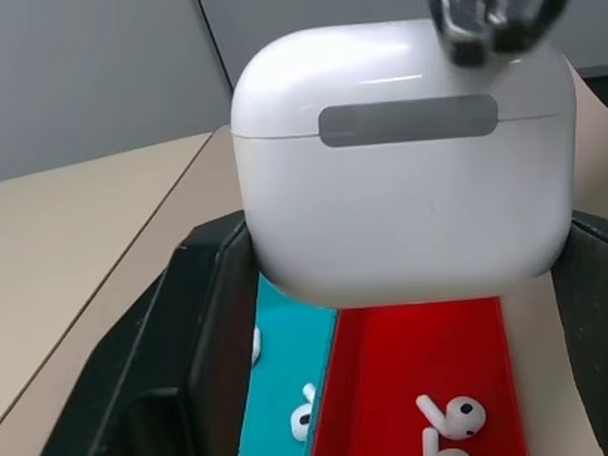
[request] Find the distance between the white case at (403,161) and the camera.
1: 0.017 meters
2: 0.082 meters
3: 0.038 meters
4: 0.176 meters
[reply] 2
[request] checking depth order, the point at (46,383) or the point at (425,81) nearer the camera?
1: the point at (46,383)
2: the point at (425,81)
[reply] 2
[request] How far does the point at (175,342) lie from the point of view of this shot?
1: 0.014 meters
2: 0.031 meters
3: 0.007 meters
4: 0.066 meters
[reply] 4
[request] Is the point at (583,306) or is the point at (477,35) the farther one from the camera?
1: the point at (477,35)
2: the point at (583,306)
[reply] 2
